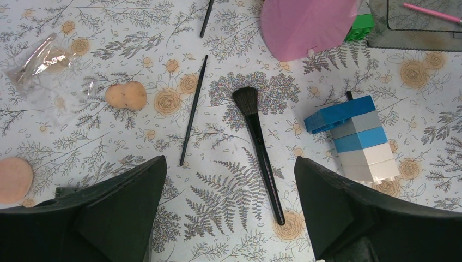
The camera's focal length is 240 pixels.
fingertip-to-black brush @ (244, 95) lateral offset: 19 mm right
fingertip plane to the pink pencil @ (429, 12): 291 mm
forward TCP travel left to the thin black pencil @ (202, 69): 210 mm
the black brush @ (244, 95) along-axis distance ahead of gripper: 165 mm
